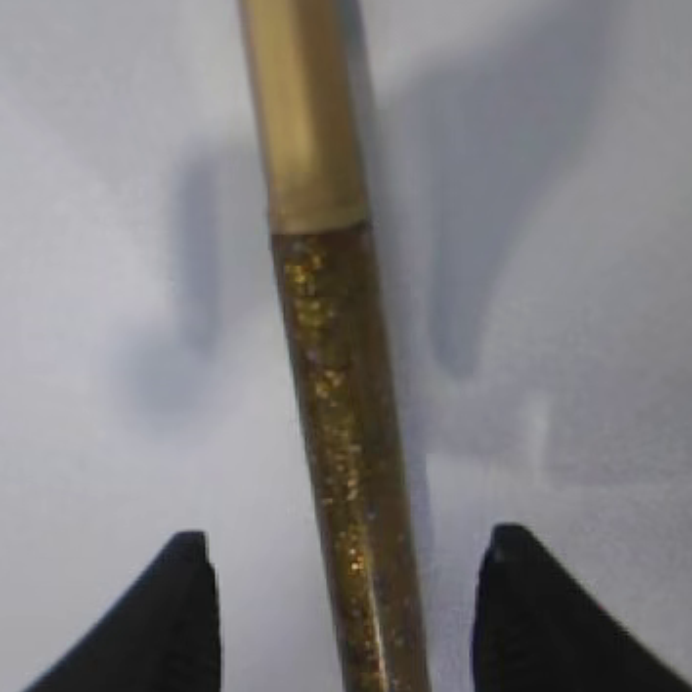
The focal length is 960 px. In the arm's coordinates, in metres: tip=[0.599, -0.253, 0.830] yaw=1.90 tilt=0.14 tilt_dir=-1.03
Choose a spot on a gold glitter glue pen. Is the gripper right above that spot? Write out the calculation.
Gold glitter glue pen: pixel (331, 411)
Spot straight below the gripper: (359, 463)
Gap right in the image ≈ -0.004 m
Gap up in the image ≈ 0.009 m
Image right, in the arm's axes = (cos(yaw), sin(yaw)) = (cos(1.90), sin(1.90)) = (-0.323, 0.946)
Image up, in the arm's axes = (-sin(yaw), cos(yaw)) = (-0.946, -0.323)
Move = gap right × image right + gap up × image up = -0.004 × (-0.323, 0.946) + 0.009 × (-0.946, -0.323) = (-0.007, -0.007) m
New position = tip + move = (0.599, -0.253) + (-0.007, -0.007) = (0.592, -0.260) m
Distance to move = √((-0.007)² + (-0.007)²) = 0.010 m
Lined up (within 0.02 m)? 0.010 < 0.02, so yes
